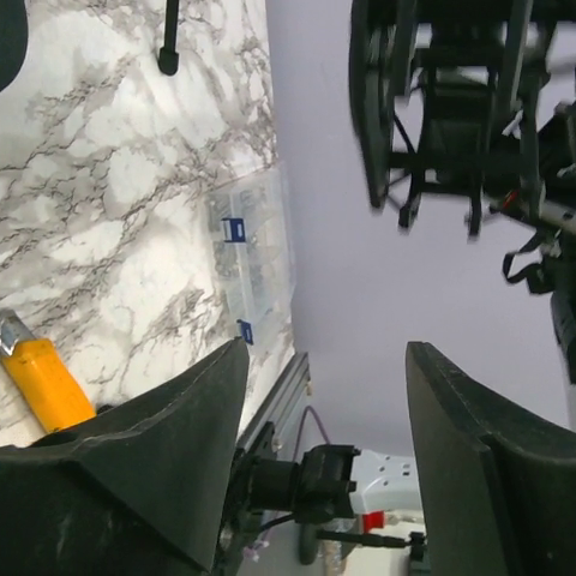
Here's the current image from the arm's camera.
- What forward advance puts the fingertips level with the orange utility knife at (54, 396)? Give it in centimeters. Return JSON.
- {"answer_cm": 5.0}
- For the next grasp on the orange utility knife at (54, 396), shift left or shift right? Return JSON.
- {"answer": "left"}
